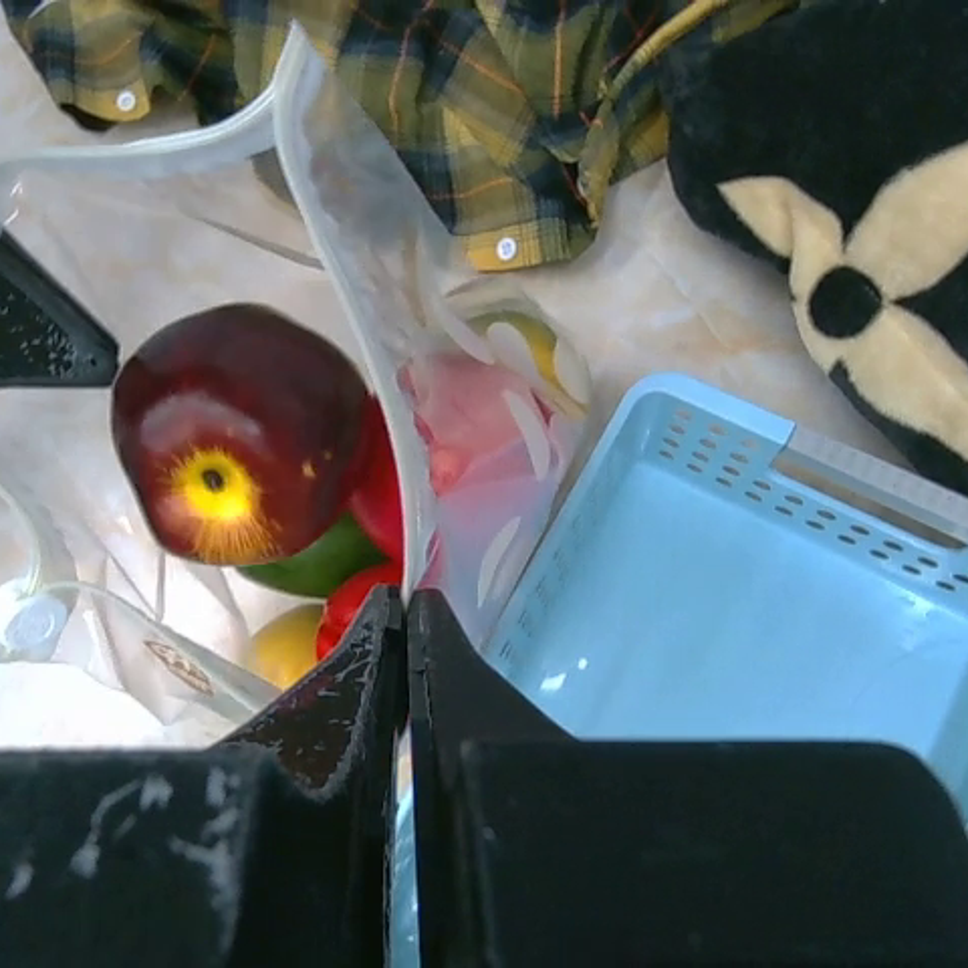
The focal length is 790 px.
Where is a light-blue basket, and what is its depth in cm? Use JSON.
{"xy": [737, 579], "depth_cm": 37.8}
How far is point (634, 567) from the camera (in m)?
0.388
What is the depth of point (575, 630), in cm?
38.6
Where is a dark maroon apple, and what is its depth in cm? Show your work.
Pixel: (238, 424)
Edges: (204, 311), (286, 556)
Span in the image = √((286 − 204)² + (556 − 311)²) = 258 px
Physical span ≈ 7.2 cm
Distance from the camera = focal length × physical span ÷ span in the image = 790 × 7.2 ÷ 258 = 22.0 cm
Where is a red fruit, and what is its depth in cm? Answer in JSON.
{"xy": [374, 503], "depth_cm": 23.8}
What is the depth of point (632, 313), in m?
0.424
